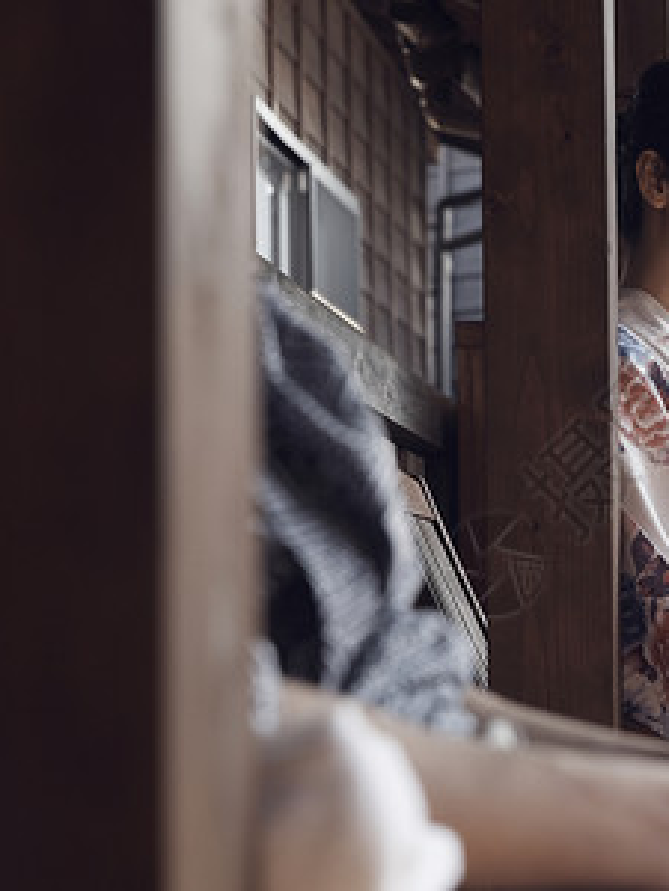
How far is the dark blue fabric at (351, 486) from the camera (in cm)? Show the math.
Endpoints: (264, 284), (429, 727)
Actual size: about 27.8 cm
Apparent size = sqrt((429 - 264)^2 + (727 - 284)^2) = 473 px
Focal length: about 2030 px
Distance = focal length * actual size / apparent size = 2030 * 27.8 / 473 = 119.3 cm
